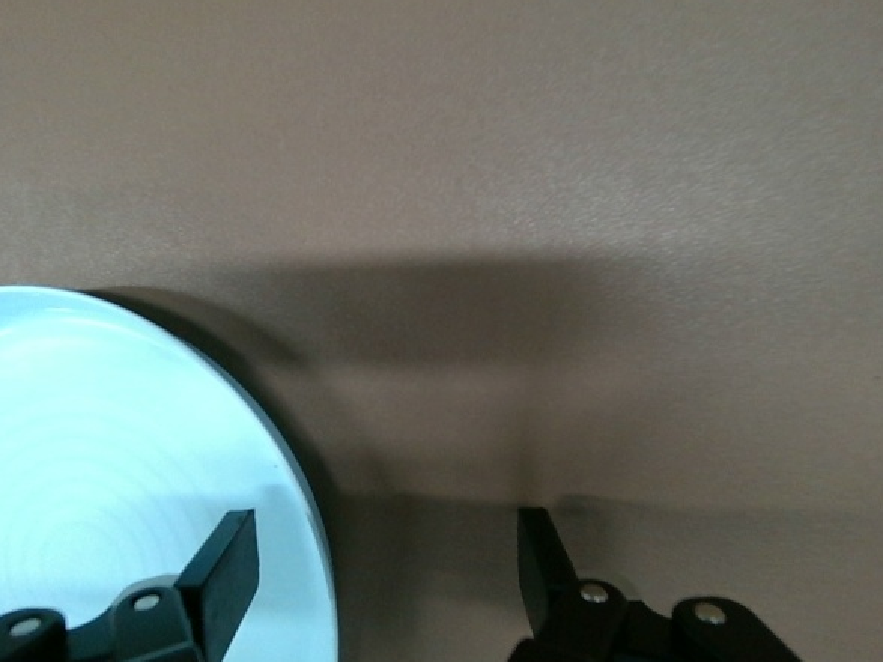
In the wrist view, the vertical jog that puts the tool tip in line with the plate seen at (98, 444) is 0.021 meters up.
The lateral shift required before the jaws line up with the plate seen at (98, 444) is 0.087 meters to the left.
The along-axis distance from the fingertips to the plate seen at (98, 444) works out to 0.012 meters.
